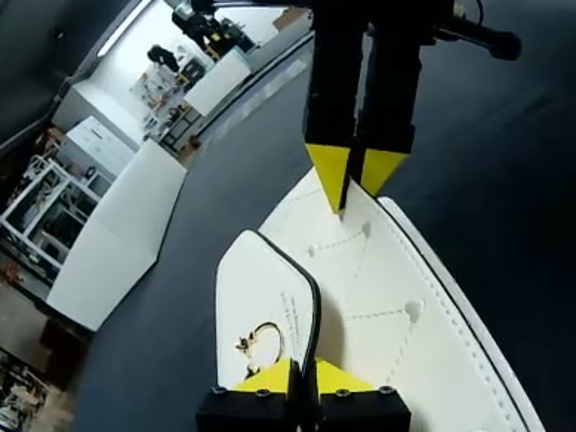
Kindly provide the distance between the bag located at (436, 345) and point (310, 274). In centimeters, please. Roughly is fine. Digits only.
8
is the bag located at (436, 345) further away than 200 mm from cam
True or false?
False.
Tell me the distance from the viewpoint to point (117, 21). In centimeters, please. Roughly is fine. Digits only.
401
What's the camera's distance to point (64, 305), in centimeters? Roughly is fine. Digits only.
56
